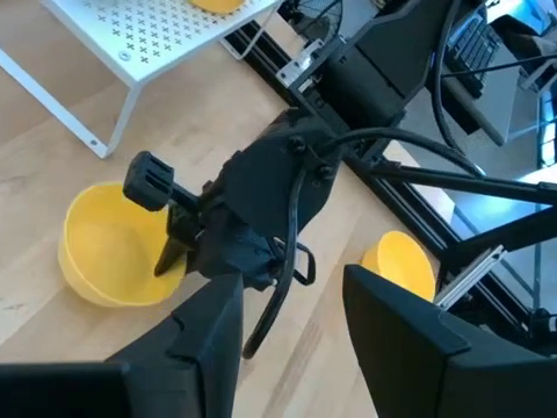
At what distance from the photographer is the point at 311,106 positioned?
0.840 feet

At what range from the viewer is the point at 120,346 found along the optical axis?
0.334 m

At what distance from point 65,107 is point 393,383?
0.435 m

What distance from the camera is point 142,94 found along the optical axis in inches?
18.26

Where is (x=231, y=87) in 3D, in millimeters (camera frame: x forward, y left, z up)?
(565, 71, 183)

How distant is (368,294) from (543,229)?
613 mm

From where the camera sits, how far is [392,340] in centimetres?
7.7

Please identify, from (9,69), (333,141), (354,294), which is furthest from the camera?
(9,69)

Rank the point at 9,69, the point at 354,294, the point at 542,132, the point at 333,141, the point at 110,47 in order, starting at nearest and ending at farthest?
the point at 354,294 < the point at 333,141 < the point at 110,47 < the point at 9,69 < the point at 542,132

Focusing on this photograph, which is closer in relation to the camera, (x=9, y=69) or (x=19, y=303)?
(x=19, y=303)

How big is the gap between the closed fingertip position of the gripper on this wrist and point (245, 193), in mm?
120

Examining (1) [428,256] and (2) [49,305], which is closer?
(2) [49,305]

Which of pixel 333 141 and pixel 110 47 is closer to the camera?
pixel 333 141

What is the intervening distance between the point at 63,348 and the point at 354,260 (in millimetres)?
393

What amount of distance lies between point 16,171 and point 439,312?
0.393 m

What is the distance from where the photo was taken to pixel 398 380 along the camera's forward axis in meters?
0.075

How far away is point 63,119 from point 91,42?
0.130 metres

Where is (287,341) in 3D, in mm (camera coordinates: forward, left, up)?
(438, -10, -155)

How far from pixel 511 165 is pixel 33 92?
3.861 m

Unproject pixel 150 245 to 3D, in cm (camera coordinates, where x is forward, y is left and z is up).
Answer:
(38.0, 13.2, -3.8)

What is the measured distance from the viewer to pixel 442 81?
0.926 m

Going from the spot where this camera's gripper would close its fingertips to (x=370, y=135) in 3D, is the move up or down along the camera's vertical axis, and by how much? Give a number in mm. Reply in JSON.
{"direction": "up", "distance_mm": 66}

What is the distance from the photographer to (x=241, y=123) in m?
0.548

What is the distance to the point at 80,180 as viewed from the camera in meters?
0.375

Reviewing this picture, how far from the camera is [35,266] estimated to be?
32.0 cm

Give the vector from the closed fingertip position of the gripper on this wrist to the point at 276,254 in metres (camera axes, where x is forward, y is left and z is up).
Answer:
(0.187, 0.005, -0.016)

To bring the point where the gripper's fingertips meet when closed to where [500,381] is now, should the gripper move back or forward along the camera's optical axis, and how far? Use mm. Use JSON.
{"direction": "back", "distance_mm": 61}
